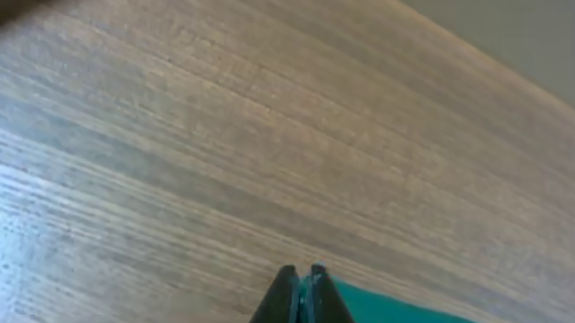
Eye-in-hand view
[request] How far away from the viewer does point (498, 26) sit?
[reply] Point (498, 26) sits 32.0 centimetres from the camera.
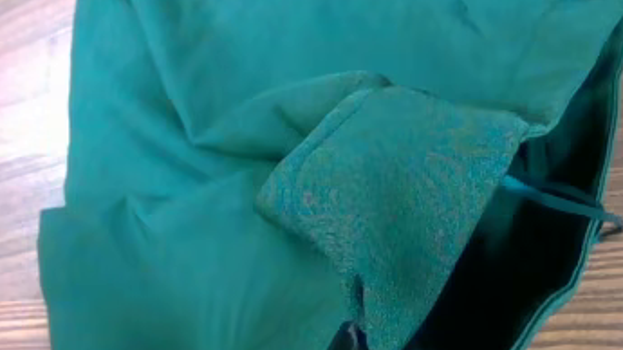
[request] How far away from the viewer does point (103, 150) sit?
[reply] Point (103, 150) sits 46.5 centimetres from the camera.
